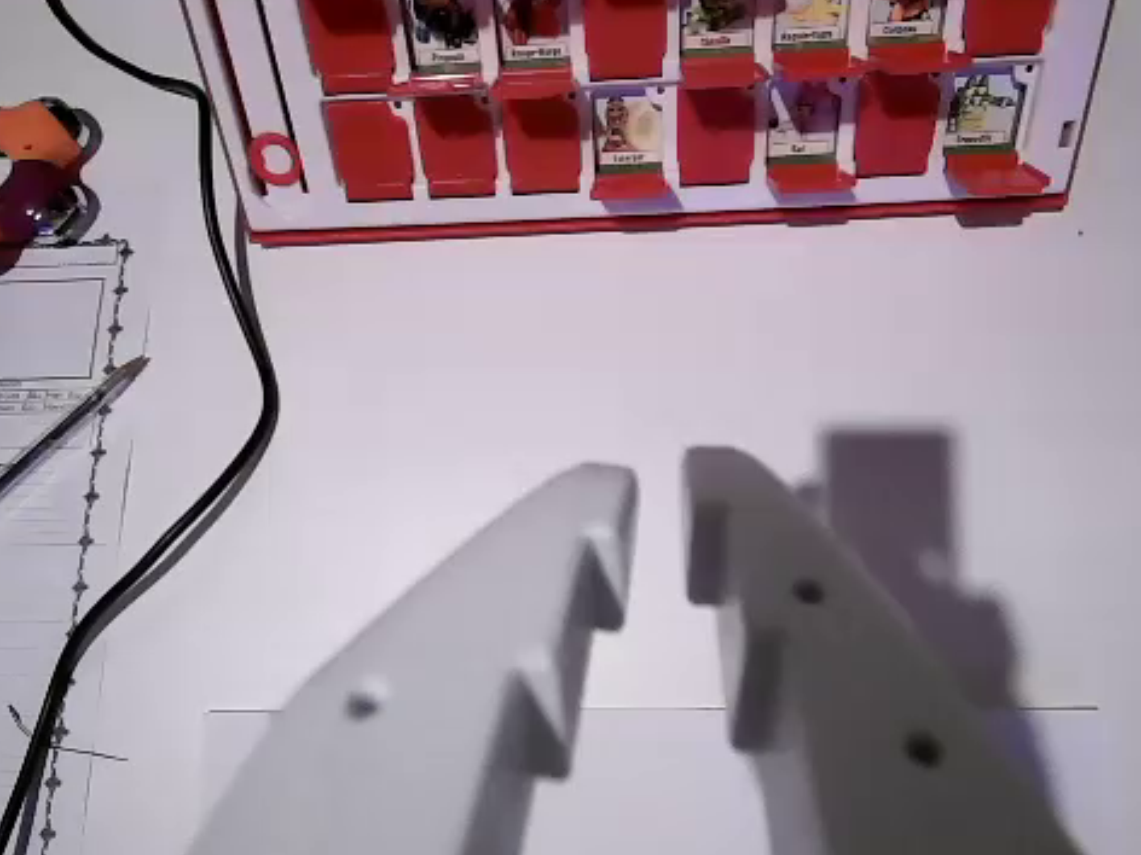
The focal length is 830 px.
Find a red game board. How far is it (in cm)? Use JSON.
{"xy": [653, 35], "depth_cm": 28.1}
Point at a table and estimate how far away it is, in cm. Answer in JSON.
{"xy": [1016, 387], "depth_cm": 29.8}
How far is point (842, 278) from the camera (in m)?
0.311
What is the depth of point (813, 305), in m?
0.309
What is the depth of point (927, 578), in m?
0.283
